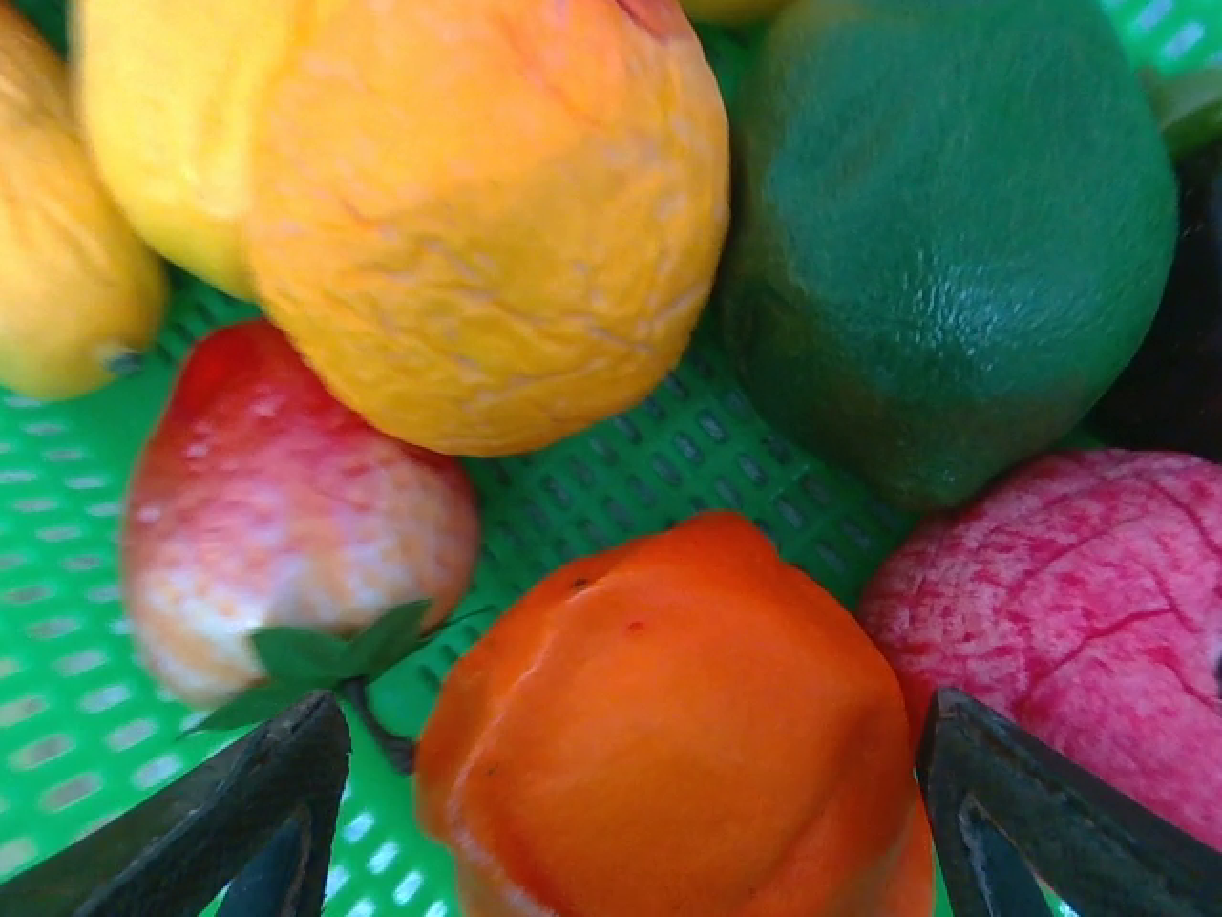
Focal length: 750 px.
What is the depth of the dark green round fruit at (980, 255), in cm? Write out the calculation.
Real span ≈ 5.8 cm
Edges: (728, 255), (1173, 255)
Span in the image = 1173 - 728 = 445 px
Distance = focal length × real span / span in the image = 750 × 5.8 / 445 = 9.8 cm
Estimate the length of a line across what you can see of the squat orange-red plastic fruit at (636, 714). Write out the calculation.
Real span ≈ 6.3 cm
Edges: (432, 714), (907, 714)
Span in the image = 907 - 432 = 475 px
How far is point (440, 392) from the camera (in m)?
0.103
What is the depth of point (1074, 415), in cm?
10.5
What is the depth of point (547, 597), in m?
0.101
